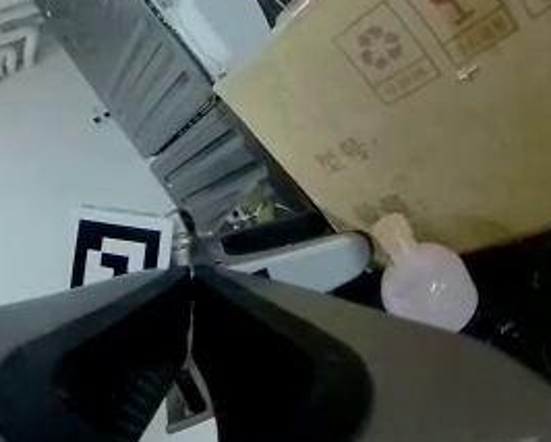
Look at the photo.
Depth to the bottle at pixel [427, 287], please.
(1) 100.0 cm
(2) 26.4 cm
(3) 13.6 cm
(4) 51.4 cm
2
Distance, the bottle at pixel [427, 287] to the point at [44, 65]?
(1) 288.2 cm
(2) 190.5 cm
1
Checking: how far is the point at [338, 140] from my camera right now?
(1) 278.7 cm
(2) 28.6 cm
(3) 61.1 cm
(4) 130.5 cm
2
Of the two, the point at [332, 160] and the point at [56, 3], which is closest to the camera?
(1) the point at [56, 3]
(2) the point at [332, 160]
2
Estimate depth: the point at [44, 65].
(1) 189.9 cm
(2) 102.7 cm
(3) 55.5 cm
1
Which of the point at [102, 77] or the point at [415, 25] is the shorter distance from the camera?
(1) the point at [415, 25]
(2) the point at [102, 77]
1
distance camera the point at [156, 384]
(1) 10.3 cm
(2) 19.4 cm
1
